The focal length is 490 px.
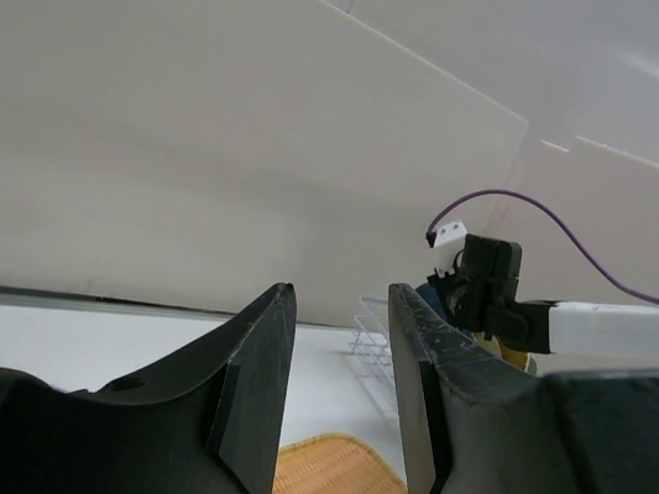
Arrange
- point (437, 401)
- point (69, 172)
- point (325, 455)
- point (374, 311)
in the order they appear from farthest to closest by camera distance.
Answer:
1. point (374, 311)
2. point (69, 172)
3. point (325, 455)
4. point (437, 401)

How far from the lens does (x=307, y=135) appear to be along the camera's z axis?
83.1cm

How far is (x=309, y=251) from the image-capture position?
940 millimetres

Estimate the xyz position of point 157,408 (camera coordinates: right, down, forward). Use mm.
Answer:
(-18, 17, 53)

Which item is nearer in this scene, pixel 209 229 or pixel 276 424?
pixel 276 424

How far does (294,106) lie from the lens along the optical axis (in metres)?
0.80

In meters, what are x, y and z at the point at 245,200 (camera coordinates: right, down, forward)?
(-0.143, -0.079, 0.836)

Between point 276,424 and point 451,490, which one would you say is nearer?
point 451,490

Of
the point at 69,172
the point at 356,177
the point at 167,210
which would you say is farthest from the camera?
the point at 356,177

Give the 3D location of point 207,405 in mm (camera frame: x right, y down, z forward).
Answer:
(-17, 22, 69)

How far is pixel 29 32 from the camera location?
610 millimetres

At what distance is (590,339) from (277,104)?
56.6cm

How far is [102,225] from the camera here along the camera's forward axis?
75.3 cm

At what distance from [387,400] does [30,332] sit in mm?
544

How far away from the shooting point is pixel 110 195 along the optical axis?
73.8 centimetres

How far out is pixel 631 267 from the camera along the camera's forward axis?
0.86 meters

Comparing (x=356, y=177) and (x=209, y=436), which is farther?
(x=356, y=177)

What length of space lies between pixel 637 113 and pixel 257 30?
3.400 ft

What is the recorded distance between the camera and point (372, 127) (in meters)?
0.88

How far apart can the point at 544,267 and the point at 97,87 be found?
891 millimetres

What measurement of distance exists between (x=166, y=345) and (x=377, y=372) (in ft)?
1.25

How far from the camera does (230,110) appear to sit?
2.484 feet

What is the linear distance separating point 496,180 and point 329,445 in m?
0.70
